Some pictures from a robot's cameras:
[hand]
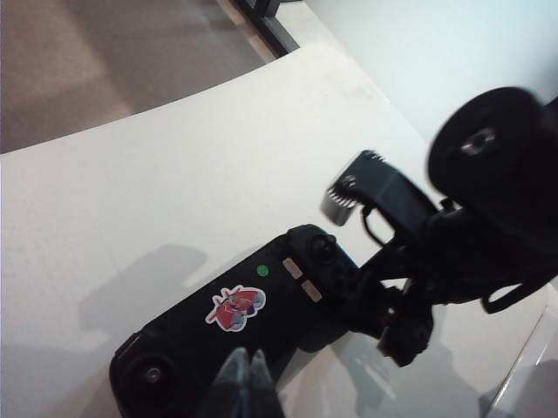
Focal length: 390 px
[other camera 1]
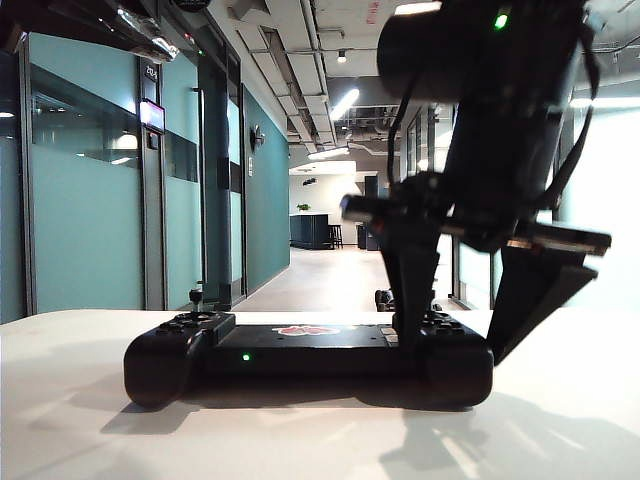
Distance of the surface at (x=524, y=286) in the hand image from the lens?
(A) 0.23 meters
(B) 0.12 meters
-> A
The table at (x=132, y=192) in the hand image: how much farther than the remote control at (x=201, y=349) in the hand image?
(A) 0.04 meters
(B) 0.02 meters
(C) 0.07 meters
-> C
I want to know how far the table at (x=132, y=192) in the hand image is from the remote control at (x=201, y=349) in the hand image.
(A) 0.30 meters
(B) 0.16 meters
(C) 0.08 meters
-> B
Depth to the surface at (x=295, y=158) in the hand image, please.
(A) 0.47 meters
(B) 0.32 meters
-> A
